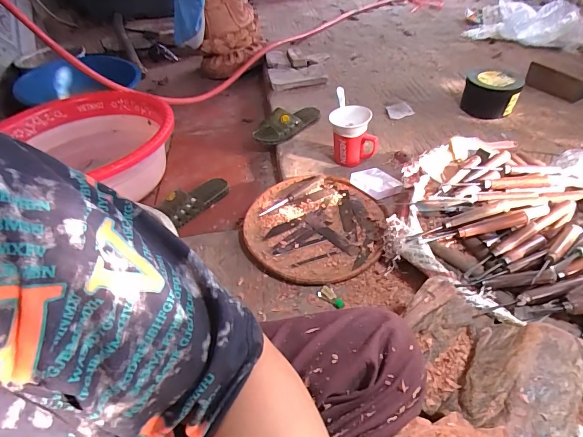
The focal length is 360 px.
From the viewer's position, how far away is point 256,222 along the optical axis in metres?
0.763

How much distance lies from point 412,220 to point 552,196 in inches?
10.56

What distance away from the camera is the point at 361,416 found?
0.334 metres

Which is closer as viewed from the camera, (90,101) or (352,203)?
(352,203)

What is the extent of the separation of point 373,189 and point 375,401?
49.7 centimetres

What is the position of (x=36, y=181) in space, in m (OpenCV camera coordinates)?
(-0.107, -0.016, 0.155)

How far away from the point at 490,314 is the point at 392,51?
1285 millimetres

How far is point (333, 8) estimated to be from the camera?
2102 millimetres

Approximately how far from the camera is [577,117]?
0.962 m

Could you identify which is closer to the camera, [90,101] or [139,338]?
[139,338]

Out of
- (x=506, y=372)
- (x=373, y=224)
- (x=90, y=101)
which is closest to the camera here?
(x=506, y=372)

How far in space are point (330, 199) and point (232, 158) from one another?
14.99 inches

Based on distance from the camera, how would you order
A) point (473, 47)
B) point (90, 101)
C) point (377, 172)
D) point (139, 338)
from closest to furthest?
point (139, 338)
point (377, 172)
point (90, 101)
point (473, 47)

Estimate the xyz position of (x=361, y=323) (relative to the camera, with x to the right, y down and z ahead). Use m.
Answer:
(0.076, 0.112, 0.377)

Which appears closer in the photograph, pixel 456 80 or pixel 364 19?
pixel 456 80

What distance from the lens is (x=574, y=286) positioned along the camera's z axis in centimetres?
49.1

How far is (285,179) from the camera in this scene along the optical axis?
2.802 feet

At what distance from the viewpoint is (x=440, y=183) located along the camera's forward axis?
698 millimetres

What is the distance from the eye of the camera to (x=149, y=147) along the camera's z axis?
84.8 cm

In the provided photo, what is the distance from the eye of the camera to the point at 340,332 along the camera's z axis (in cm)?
37.1

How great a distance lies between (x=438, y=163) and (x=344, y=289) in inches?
13.12

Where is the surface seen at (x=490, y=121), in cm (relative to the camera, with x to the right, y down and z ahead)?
(55.3, -26.8, 96.9)

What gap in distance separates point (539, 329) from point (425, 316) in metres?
0.132
